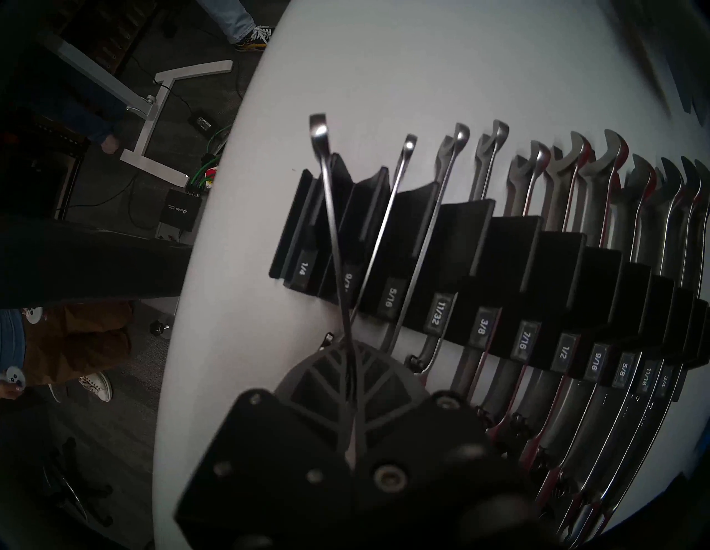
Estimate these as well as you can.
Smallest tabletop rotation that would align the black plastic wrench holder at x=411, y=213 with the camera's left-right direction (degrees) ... 72 degrees
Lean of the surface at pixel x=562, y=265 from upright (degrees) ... 48 degrees
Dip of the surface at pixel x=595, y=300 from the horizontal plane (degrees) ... 31 degrees
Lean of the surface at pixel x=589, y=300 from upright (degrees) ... 61 degrees
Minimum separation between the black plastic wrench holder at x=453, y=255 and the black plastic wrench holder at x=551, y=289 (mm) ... 18 millimeters
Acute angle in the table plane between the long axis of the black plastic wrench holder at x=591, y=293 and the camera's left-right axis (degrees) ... 78 degrees
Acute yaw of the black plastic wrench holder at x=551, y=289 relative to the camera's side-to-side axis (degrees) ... 77 degrees
